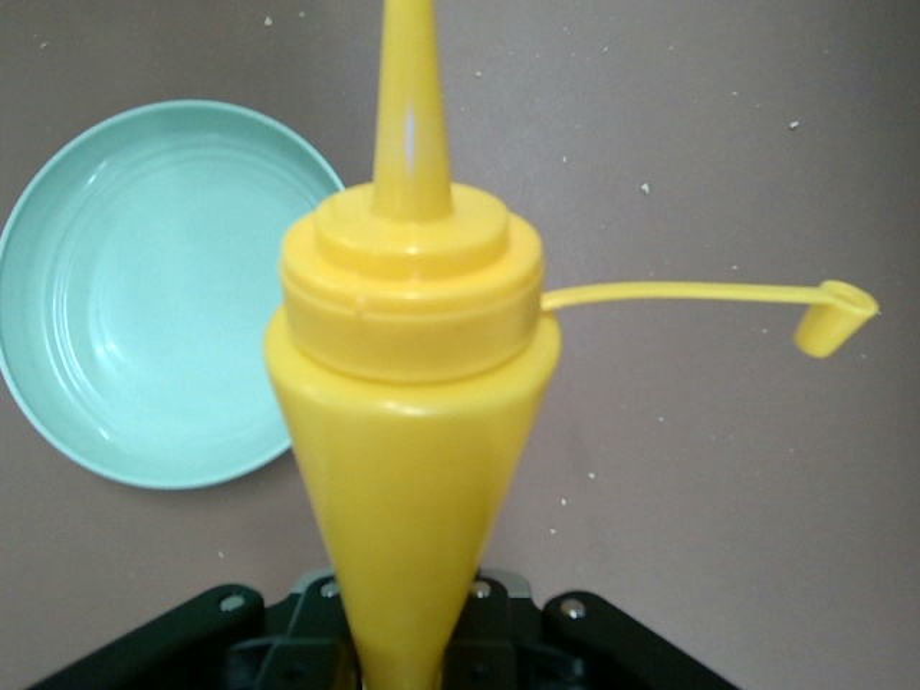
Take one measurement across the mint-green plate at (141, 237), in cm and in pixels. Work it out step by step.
Real span ≈ 19.8 cm
Edges: (116, 480), (192, 101)
Span in pixels = √((192 - 116)² + (480 - 101)²) = 387 px
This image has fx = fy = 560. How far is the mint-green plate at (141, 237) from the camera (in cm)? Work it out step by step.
Depth = focal length · real span / span in pixels = 560 · 19.8 / 387 = 28.7 cm
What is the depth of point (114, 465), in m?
0.277
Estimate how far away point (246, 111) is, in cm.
28.6
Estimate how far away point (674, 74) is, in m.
0.306
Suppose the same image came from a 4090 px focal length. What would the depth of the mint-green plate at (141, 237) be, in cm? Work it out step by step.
Depth = focal length · real span / span in pixels = 4090 · 19.8 / 387 = 209.3 cm
